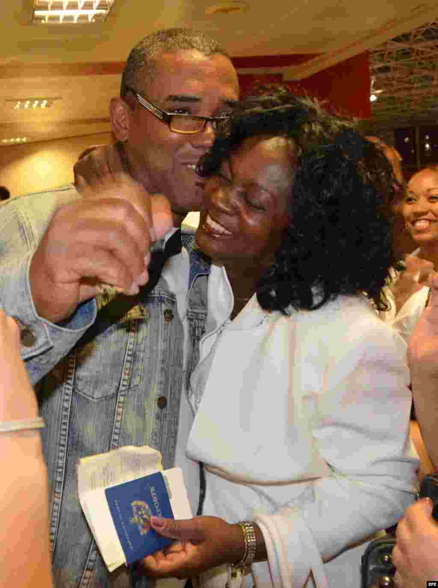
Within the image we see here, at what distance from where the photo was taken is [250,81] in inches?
326

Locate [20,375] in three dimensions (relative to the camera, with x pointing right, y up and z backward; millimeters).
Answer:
(-199, -82, -741)

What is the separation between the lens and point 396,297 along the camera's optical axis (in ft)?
11.1

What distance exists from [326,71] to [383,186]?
21.6 feet

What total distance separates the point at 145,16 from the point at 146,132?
4.43 m

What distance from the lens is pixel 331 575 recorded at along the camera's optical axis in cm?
195

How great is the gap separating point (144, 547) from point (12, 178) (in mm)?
14653

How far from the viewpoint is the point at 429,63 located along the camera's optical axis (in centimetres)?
1482

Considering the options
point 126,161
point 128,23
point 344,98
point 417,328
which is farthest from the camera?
point 344,98

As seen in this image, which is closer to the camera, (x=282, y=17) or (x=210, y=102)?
(x=210, y=102)

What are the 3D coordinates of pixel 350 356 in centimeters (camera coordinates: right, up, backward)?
(31, -15, -175)

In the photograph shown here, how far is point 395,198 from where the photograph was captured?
210 cm

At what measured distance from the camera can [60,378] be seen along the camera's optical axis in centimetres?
176

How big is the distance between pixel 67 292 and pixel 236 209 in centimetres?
84

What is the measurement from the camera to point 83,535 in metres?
1.78

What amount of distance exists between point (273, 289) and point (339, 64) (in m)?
6.68

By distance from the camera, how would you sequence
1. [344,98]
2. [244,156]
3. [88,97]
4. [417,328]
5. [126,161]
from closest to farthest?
[417,328], [244,156], [126,161], [344,98], [88,97]

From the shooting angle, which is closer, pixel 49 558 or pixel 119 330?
pixel 49 558

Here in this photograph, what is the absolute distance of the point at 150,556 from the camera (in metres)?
1.72

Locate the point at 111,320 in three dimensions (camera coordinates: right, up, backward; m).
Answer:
(-0.27, -0.07, -1.85)

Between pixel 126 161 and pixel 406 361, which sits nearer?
pixel 406 361

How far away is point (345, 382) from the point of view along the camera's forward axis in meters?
1.75

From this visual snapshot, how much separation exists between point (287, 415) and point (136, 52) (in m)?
1.26
